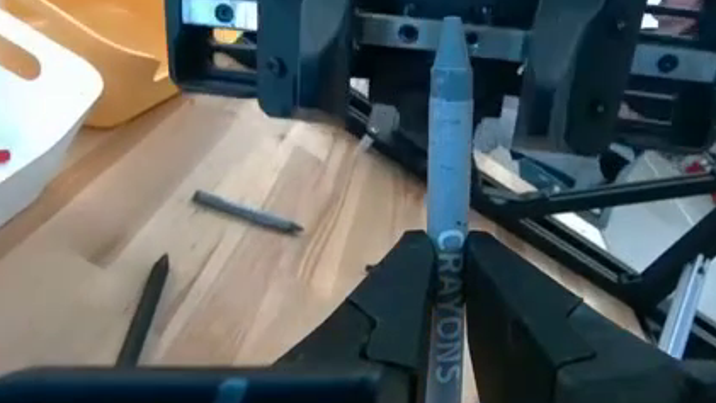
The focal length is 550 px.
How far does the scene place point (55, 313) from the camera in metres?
0.30

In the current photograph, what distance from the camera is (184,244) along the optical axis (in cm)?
37.9

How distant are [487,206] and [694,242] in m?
0.25

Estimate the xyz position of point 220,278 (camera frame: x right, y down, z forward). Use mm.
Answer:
(-89, 50, 375)

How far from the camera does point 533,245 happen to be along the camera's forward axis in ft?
2.19

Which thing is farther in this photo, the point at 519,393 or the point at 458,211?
the point at 458,211

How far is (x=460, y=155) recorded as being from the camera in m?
0.10

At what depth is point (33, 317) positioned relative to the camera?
0.29m

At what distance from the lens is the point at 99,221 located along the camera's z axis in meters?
0.35

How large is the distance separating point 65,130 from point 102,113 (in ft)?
0.33

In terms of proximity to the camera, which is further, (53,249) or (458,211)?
(53,249)

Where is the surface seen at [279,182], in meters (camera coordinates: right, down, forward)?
(-0.067, -0.017, 0.485)

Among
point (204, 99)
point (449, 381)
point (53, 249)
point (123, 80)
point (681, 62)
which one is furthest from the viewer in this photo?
point (204, 99)

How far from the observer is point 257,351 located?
34.9 centimetres

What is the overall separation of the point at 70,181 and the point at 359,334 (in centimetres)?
35.2

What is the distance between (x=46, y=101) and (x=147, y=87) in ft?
0.27

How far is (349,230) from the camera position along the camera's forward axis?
489 mm

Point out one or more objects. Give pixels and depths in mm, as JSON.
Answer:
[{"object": "grey crayon", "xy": [446, 177], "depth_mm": 102}]
